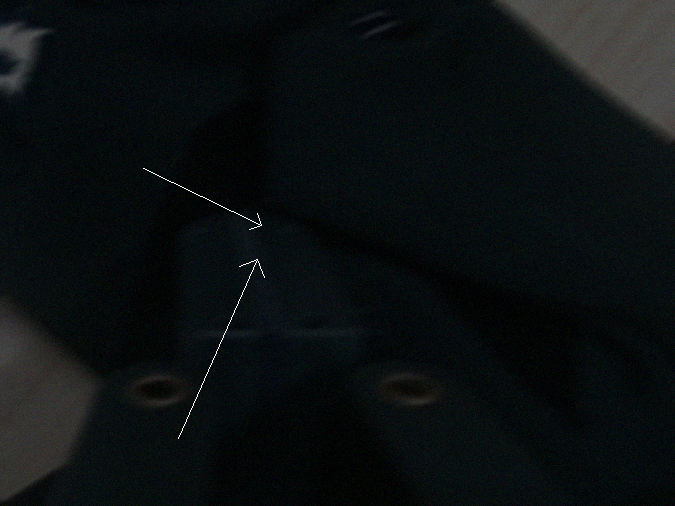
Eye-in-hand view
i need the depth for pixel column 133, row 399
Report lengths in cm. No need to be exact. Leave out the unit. 7
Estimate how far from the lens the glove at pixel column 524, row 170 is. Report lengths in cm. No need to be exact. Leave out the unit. 13
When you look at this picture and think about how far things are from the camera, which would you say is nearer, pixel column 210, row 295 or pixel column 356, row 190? pixel column 210, row 295
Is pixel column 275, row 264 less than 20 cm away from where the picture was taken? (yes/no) yes
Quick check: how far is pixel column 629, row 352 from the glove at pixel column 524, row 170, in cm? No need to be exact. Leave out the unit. 3
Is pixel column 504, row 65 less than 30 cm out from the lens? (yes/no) yes
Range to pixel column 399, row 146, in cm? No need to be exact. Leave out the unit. 12
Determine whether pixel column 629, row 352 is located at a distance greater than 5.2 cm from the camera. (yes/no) yes
